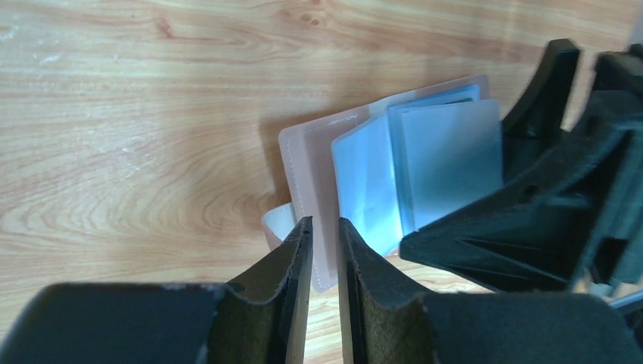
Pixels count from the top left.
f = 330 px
Question: Please tell me whether point (296, 261) or point (528, 296) is farther from the camera.
Answer: point (296, 261)

Question: Tell me: point (139, 296) or point (575, 206), which is nearer the camera?
Answer: point (139, 296)

Question: camera to point (437, 80) distance pls
Answer: 0.219 m

